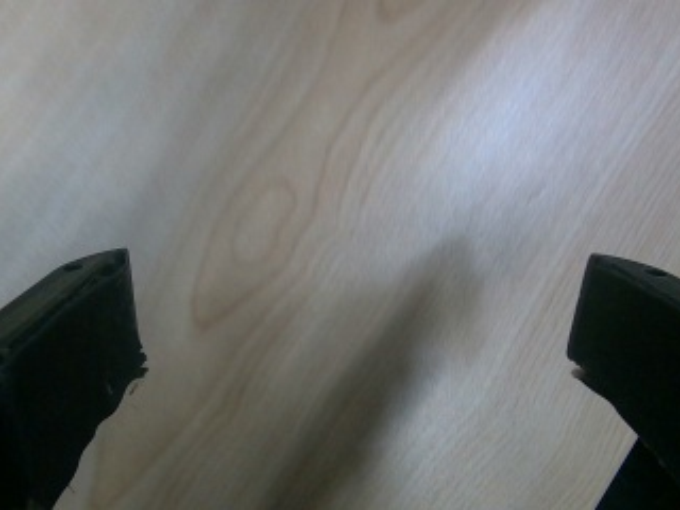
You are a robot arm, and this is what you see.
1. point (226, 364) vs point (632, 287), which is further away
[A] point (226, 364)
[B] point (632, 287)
A
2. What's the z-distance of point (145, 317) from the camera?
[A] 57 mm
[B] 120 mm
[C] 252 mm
B
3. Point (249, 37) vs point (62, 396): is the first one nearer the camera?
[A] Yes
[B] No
B
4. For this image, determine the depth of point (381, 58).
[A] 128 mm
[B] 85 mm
A
